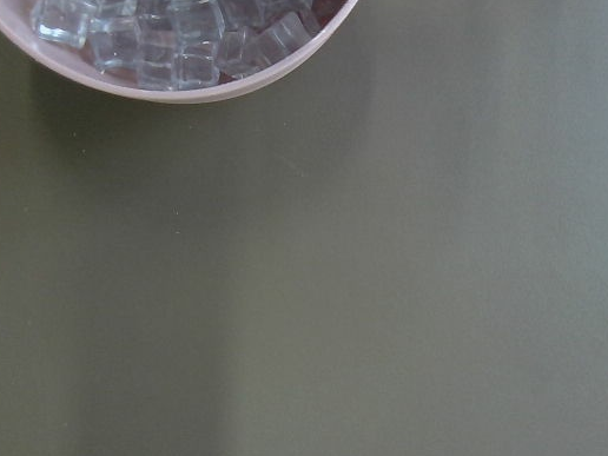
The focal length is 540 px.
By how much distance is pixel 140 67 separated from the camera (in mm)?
287

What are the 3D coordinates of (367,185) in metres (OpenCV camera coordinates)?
(0.038, -0.026, 0.331)

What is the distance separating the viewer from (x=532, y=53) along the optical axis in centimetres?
33.1

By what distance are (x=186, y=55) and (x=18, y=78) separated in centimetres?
12.3

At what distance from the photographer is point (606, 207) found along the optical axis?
32.8 centimetres

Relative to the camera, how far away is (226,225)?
0.332m

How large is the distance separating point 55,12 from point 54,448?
246 millimetres

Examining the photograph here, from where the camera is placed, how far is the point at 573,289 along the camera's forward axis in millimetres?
327

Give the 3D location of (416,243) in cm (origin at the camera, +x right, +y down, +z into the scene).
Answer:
(6.9, 0.9, 33.0)

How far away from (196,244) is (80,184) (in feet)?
0.256

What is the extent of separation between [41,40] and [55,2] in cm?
2.2

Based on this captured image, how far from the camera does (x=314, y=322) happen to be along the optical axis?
33.0 cm

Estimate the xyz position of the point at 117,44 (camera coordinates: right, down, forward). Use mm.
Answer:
(-95, -94, 285)

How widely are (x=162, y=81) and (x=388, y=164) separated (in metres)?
0.137

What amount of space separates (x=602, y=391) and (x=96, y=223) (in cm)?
32.5

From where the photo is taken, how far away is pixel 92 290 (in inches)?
13.06

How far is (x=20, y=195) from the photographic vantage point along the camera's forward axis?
33.3 centimetres

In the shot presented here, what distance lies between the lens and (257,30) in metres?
0.276
